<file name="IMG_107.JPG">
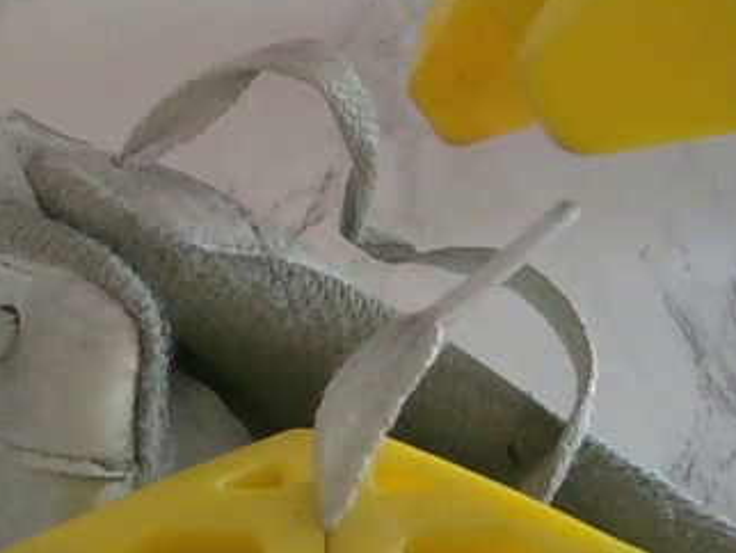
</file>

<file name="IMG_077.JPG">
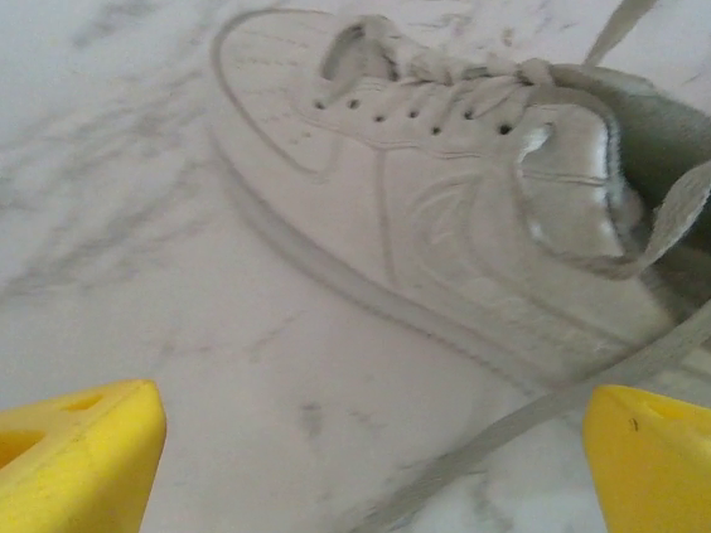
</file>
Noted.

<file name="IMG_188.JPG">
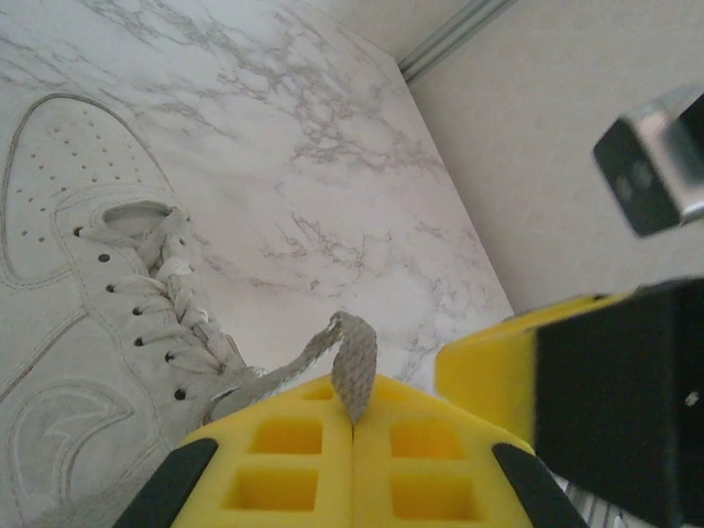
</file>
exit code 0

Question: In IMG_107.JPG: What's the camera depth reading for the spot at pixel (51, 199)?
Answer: Somewhere near 9.1 cm.

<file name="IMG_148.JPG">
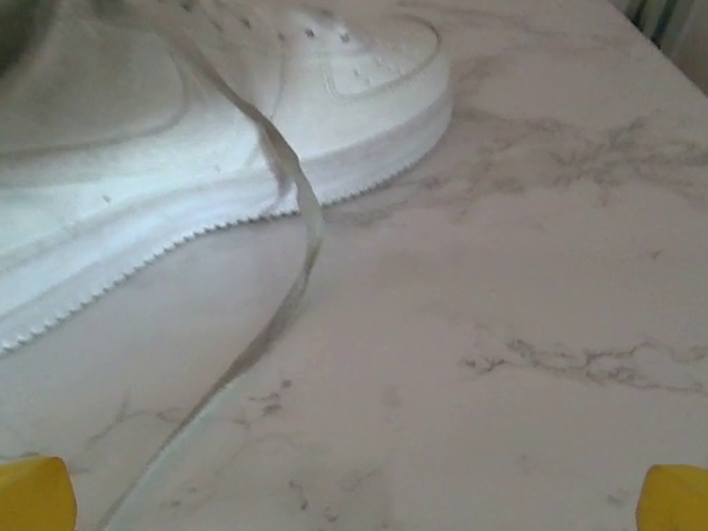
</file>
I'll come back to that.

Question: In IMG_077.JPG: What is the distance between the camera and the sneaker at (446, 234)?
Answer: The camera is 15.2 cm from the sneaker at (446, 234).

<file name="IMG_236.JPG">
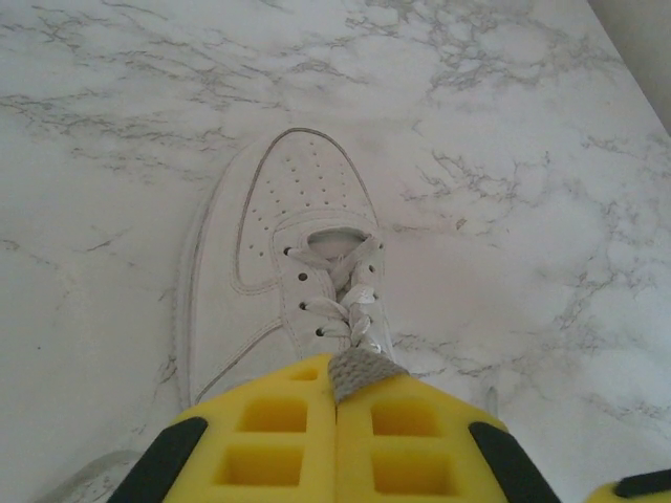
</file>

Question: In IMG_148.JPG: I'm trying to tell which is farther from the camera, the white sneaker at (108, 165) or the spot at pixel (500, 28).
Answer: I'd go with the spot at pixel (500, 28).

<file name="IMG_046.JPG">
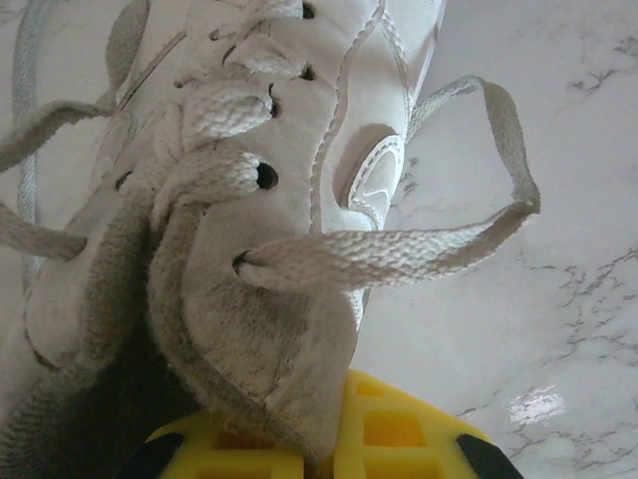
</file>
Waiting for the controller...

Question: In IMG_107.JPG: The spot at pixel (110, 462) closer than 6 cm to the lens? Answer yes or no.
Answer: no

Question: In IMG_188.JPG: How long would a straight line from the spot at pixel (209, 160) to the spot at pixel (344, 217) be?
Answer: It comes to 14.5 cm.

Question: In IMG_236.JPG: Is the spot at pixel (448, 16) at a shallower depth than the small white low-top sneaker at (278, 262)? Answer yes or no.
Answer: no

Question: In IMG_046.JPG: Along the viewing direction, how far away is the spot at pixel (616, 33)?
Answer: Maybe 14.5 cm.

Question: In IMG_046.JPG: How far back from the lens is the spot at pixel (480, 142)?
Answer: About 15.6 cm.

